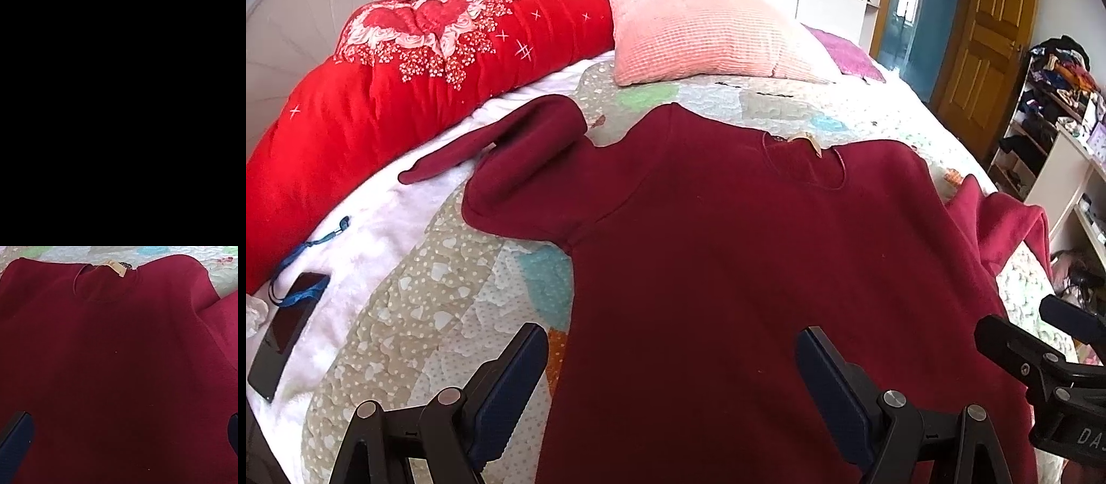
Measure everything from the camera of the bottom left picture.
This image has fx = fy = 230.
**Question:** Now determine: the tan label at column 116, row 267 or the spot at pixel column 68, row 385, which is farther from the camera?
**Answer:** That would be the tan label at column 116, row 267.

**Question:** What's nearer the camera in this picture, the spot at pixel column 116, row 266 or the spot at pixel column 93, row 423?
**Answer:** The spot at pixel column 93, row 423.

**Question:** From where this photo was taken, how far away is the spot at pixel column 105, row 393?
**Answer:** 0.203 m, roughly.

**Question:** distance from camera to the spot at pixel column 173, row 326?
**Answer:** Somewhere near 0.232 m.

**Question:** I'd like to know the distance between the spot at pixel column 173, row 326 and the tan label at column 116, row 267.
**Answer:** Around 0.150 m.

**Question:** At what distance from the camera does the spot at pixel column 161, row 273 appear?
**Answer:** Close to 0.282 m.

